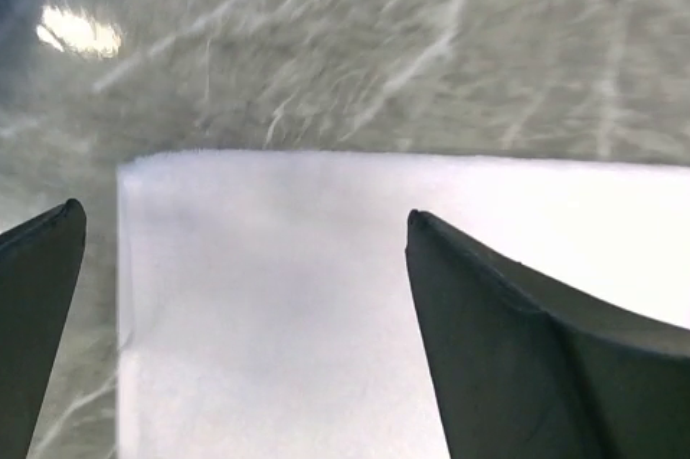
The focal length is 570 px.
Q1. How far off are the gripper fingertips from the white towel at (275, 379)? Use centimeters. Answer in a sentence.
A1. The white towel lies roughly 17.1 cm from the fingertips.

